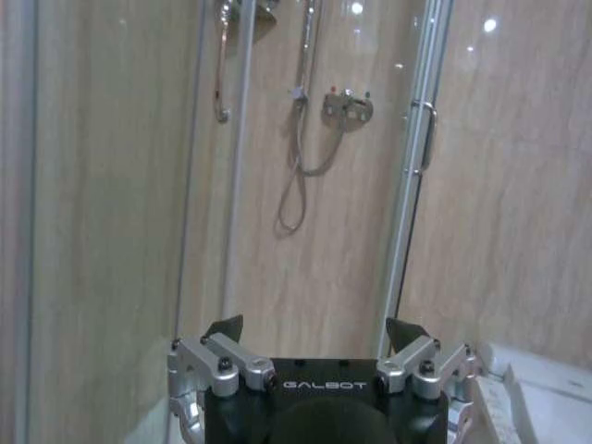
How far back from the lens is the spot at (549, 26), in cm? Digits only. 115.1
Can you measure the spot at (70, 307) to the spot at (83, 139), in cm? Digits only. 31.8
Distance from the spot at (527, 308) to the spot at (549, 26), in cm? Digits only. 82.8
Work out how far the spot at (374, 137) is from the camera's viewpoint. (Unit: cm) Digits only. 130.3
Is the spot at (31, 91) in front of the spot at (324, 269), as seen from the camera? Yes
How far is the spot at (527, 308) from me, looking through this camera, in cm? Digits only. 124.7
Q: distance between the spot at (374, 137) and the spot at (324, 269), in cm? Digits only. 48.7
